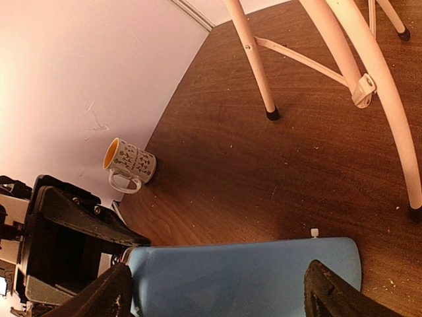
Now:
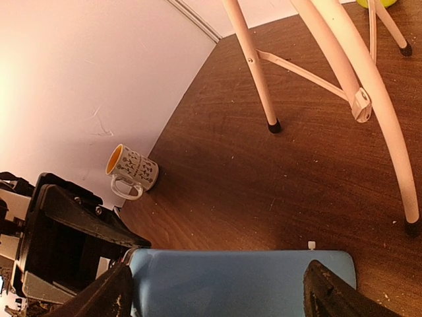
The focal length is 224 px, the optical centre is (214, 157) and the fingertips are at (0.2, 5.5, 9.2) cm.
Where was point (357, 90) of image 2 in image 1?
[360, 76]
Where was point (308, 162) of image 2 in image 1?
[308, 149]
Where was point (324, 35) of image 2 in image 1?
[324, 20]
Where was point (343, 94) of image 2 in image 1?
[343, 79]
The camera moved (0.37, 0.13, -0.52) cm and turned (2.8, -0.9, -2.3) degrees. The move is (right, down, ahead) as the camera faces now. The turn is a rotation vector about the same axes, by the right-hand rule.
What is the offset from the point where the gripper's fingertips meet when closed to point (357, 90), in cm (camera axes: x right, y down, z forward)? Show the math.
Match in image 1: (360, 76)
Lens distortion: too large to triangulate
Depth by eye ≈ 19.3 cm
Right of the camera ≈ 14.8 cm
Down from the camera ≈ -6.9 cm
From the fingertips = (right, down, depth) − fingertips = (14.8, -6.9, 19.3) − (0.2, 5.5, 9.2) = (14.6, -12.4, 10.1) cm
Would the fingertips close on that exact spot? no
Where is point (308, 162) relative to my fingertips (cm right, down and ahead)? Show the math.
Match in image 1: (308, 149)
Lens distortion: small
Without the rotation = (308, 149) rotated by (-2.8, 0.9, 2.3) degrees = (312, 164)
Shift in x = 312 − 308 = 4 px, too small to triangulate
Depth by eye ≈ 27.3 cm
Right of the camera ≈ 12.2 cm
Down from the camera ≈ 0.7 cm
From the fingertips = (right, down, depth) − fingertips = (12.2, 0.7, 27.3) − (0.2, 5.5, 9.2) = (12.0, -4.8, 18.1) cm
Would the fingertips close on that exact spot? no
